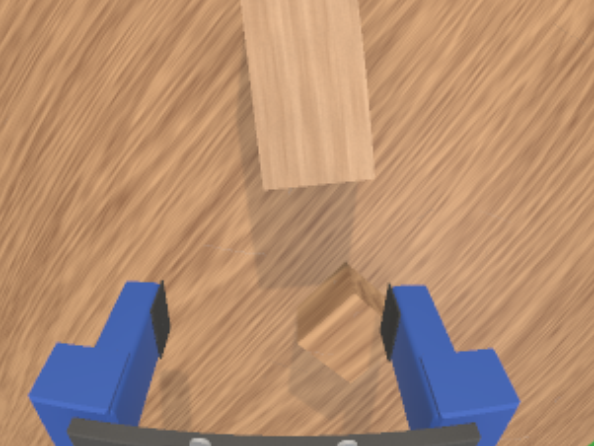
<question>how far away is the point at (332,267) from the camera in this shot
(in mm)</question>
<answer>196 mm</answer>
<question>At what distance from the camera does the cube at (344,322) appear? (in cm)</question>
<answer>17.0 cm</answer>
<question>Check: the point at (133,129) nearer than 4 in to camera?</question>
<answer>Nope</answer>
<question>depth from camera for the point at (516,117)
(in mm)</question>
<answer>176 mm</answer>
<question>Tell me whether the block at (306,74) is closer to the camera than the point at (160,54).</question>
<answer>Yep</answer>
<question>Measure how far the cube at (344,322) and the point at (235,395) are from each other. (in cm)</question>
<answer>8.6 cm</answer>
